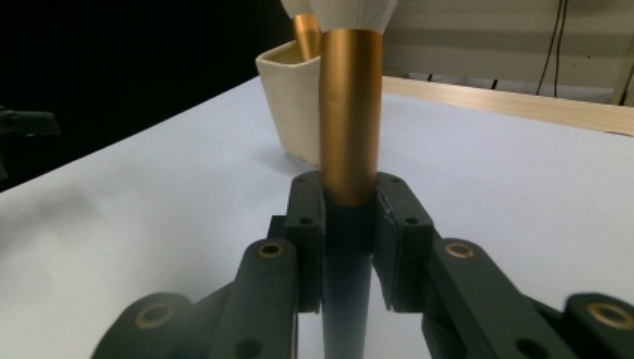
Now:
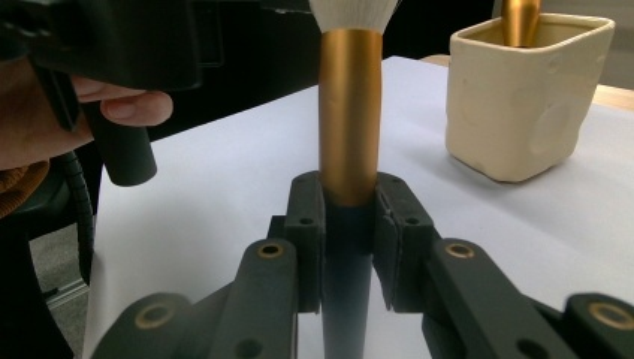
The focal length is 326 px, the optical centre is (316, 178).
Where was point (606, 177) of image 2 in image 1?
[389, 150]
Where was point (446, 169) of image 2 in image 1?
[283, 165]
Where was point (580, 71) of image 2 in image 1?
hidden
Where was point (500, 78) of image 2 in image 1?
[285, 88]
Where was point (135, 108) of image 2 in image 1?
out of view
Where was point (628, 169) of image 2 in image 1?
[404, 143]
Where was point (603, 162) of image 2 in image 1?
[390, 140]
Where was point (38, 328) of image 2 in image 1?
out of view
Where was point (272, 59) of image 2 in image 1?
[157, 86]
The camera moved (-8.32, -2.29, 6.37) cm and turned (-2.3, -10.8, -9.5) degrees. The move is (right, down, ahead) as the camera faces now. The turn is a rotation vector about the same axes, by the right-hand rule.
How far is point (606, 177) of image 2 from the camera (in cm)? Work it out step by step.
Match in image 1: (389, 150)
Lens distortion: small
Without the rotation = (389, 150) rotated by (2.3, 10.8, 9.5) degrees = (462, 153)
Disparity in x = 462 - 606 = -144 px
Pixels from centre = 462 - 316 = 146 px
Depth = (focal length * move right - pixels from centre * move ahead) / disparity = (326 * (-8.32) - 146 * 6.37) / (-144) = (-2712.32 - 930.02) / (-144) = -3642.34 / (-144) = 25.3 cm
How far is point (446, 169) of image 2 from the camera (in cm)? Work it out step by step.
Match in image 1: (283, 165)
Lens distortion: small
Without the rotation = (283, 165) rotated by (2.3, 10.8, 9.5) degrees = (348, 152)
Disparity in x = 348 - 446 = -98 px
Pixels from centre = 348 - 316 = 32 px
Depth = (focal length * move right - pixels from centre * move ahead) / disparity = (326 * (-8.32) - 32 * 6.37) / (-98) = (-2712.32 - 203.84) / (-98) = -2916.16 / (-98) = 29.8 cm
